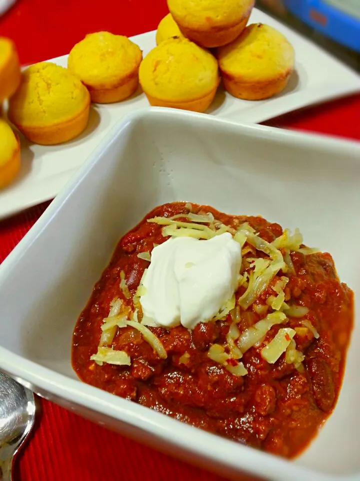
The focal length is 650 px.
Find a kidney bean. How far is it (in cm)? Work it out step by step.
Pixel: (321, 383)
Edge pixels: (315, 357), (328, 411)
Span in pixels = √((328 - 315)² + (411 - 357)²) = 56 px
True span ≈ 1.9 cm
Depth = focal length · true span / span in pixels = 650 · 1.9 / 56 = 22.1 cm
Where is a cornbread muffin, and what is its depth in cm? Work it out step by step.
Pixel: (50, 104)
Edge pixels: (37, 63), (61, 142)
Span in pixels = √((61 - 37)² + (142 - 63)²) = 83 px
True span ≈ 4.1 cm
Depth = focal length · true span / span in pixels = 650 · 4.1 / 83 = 32.1 cm
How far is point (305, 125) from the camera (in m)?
0.357
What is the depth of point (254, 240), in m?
0.252
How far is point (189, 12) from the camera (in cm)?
33.0
